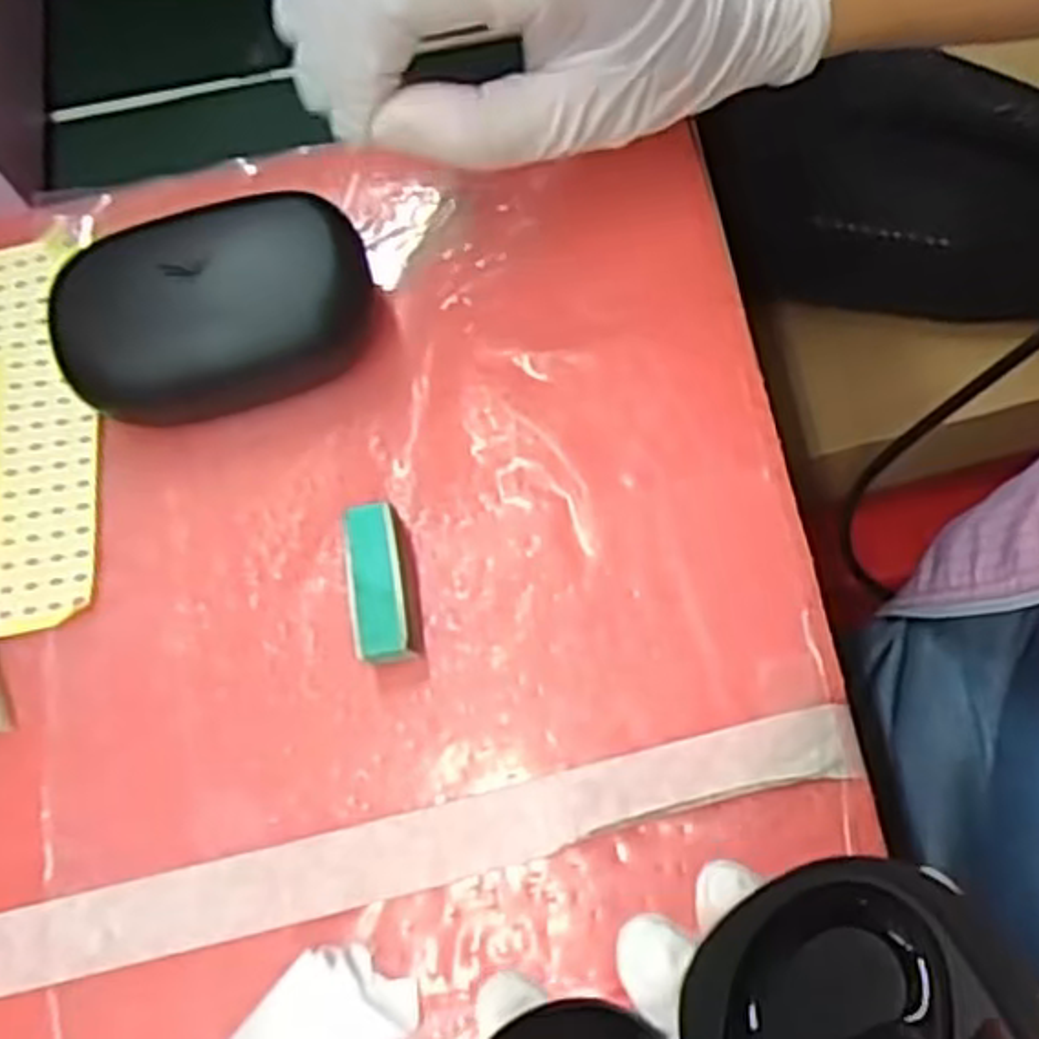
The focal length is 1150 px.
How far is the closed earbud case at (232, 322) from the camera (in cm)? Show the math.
Opposite edges: (53, 355), (371, 270)
Actual span ≈ 9.2 cm
Apparent span = √((371 − 53)² + (355 − 270)²) = 329 px
Distance from the camera = focal length × actual span ÷ apparent span = 1150 × 9.2 ÷ 329 = 32.2 cm
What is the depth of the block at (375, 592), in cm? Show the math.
Opposite edges: (370, 502), (390, 662)
Actual span ≈ 4.2 cm
Apparent span = √((390 − 370)² + (662 − 502)²) = 161 px
Distance from the camera = focal length × actual span ÷ apparent span = 1150 × 4.2 ÷ 161 = 30.0 cm
